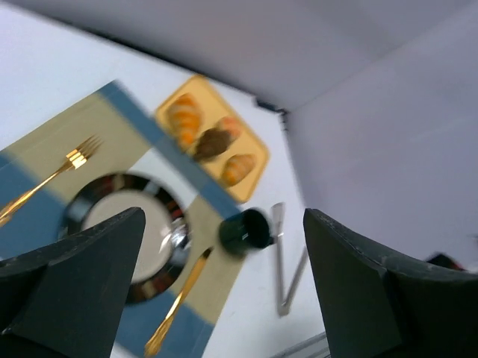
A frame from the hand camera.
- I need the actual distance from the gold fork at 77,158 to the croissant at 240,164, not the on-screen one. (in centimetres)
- Somewhere around 35.4cm.
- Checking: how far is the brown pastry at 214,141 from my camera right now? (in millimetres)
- I'd estimate 654mm.
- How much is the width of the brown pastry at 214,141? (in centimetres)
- Around 6.2cm, I'd say.
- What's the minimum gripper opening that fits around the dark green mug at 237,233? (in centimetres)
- Approximately 7.5cm.
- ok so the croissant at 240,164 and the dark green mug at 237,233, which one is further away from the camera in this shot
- That's the croissant.
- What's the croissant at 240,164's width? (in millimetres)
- roughly 58mm
